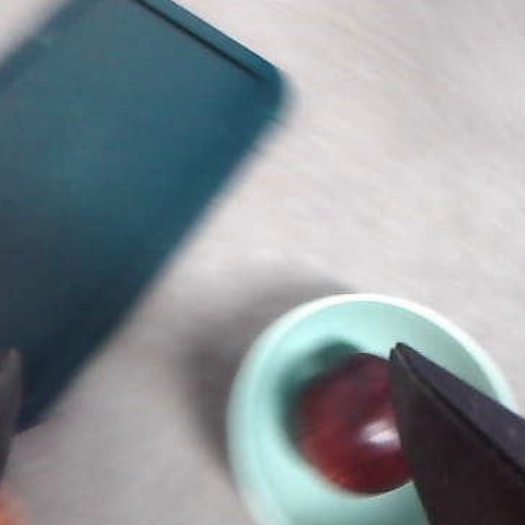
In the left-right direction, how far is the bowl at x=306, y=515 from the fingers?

4.6 cm to the right.

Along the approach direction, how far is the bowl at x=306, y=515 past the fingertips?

13.7 cm.

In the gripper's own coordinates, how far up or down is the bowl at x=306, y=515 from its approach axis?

17.6 cm down.

